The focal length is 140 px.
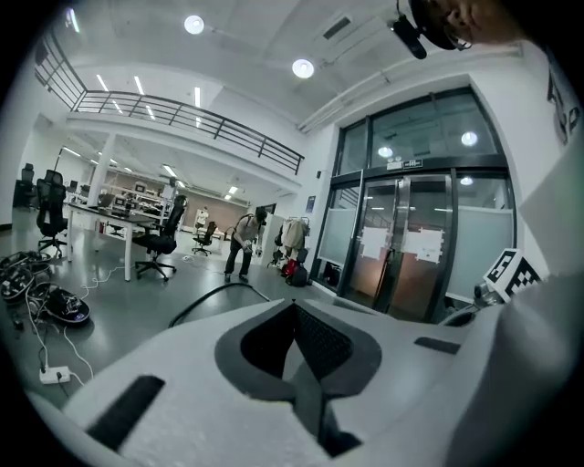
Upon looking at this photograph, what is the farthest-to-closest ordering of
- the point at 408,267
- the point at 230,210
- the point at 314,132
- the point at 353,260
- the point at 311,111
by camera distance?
the point at 230,210, the point at 314,132, the point at 311,111, the point at 353,260, the point at 408,267

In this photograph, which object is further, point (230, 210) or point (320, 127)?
point (230, 210)

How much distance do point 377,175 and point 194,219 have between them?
7.914m

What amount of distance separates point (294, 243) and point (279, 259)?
2.736ft

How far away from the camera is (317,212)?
10.747 feet

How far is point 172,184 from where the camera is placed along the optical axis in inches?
95.54

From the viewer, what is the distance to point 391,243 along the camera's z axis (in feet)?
6.470

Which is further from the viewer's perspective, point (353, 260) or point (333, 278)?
point (333, 278)

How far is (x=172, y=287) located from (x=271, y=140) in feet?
13.890

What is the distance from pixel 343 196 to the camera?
3.158m

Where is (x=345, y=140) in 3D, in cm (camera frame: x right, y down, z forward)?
(156.7, -266.7, 342.9)

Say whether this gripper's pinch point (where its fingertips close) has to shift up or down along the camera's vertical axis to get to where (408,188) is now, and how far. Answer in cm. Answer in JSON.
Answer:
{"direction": "up", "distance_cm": 78.7}

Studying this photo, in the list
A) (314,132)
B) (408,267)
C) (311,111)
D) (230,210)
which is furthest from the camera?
(230,210)

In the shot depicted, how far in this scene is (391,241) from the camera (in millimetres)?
1989

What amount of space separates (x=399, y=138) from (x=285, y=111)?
11.633 ft

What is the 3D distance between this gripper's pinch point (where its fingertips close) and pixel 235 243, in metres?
2.310

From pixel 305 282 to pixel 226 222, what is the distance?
6087 millimetres

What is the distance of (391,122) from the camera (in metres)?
2.264

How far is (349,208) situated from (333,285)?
1746mm

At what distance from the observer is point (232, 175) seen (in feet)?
12.709

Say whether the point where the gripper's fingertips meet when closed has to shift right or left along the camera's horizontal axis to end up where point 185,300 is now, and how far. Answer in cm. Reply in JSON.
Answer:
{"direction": "left", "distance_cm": 122.5}

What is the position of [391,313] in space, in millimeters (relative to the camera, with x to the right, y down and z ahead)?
(1567, 1284, 1702)

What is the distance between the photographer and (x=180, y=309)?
1069 millimetres

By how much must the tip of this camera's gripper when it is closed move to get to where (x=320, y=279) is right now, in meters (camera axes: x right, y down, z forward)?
(0.703, 1.107, 3.107)

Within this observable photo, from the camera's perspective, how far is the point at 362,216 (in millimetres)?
2549

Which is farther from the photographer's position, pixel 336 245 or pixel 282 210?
pixel 282 210

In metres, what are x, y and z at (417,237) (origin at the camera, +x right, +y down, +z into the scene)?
(1.884, 0.082, 1.635)
